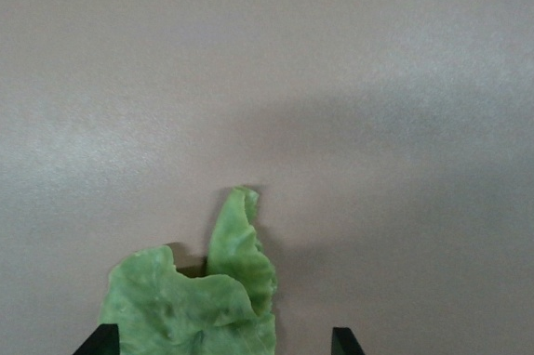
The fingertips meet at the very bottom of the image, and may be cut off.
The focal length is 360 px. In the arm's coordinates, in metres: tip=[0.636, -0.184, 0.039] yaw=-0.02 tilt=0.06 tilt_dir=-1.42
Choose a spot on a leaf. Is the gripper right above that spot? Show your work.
Leaf: pixel (193, 345)
Where the gripper would land: (228, 321)
Error right in the picture ≈ -0.021 m
Error up in the picture ≈ -0.023 m
Picture right, in the arm's axes = (cos(yaw), sin(yaw)) = (cos(-0.02), sin(-0.02)) = (1.000, -0.020)
Picture up, in the arm's axes = (-sin(yaw), cos(yaw)) = (0.020, 1.000)
Move = error right × picture right + error up × picture up = -0.021 × (1.000, -0.020) + (-0.023) × (0.020, 1.000) = (-0.021, -0.023) m
Target = tip + move = (0.636, -0.184) + (-0.021, -0.023) = (0.615, -0.207) m
Distance to move = √((-0.021)² + (-0.023)²) = 0.031 m
Lined up (within 0.02 m)? 0.031 ≥ 0.02, so no
